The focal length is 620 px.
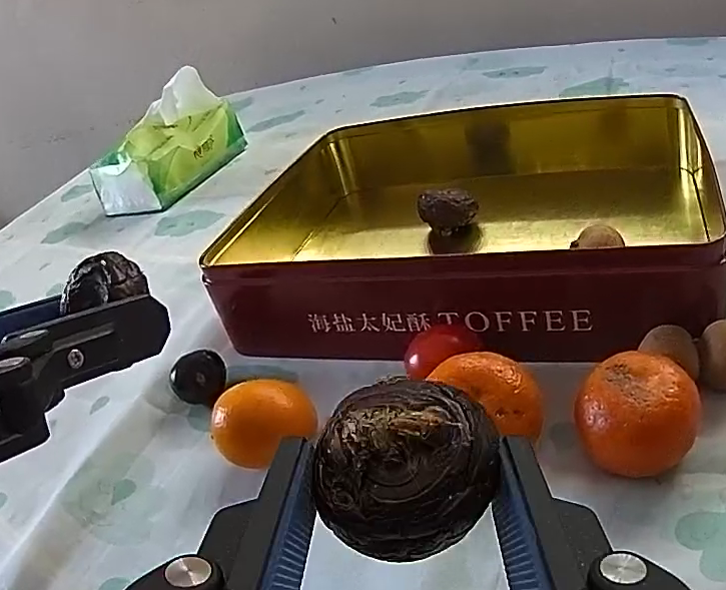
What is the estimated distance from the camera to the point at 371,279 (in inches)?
9.78

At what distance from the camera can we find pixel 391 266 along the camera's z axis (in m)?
0.241

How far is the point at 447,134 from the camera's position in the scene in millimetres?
388

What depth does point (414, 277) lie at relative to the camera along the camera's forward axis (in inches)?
9.44

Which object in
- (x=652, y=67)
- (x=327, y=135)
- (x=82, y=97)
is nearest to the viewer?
(x=327, y=135)

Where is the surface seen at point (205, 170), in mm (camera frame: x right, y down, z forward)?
(-150, -117, 565)

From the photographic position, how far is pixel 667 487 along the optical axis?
0.173m

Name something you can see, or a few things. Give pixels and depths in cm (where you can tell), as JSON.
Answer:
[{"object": "red tomato", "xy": [443, 348]}, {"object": "dark brown round fruit", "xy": [405, 478], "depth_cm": 10.6}]

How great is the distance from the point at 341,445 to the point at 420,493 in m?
0.017

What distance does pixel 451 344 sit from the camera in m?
0.228

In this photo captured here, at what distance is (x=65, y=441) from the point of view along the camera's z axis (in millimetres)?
286

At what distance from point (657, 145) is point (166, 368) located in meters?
0.312

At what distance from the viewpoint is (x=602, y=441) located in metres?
0.175

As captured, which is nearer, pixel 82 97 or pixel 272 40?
pixel 272 40

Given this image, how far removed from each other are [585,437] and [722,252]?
84mm

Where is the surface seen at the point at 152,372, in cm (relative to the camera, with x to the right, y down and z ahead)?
(-11.2, 4.1, 31.4)

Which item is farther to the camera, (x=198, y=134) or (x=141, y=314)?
(x=198, y=134)

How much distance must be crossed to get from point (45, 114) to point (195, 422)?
4.521ft
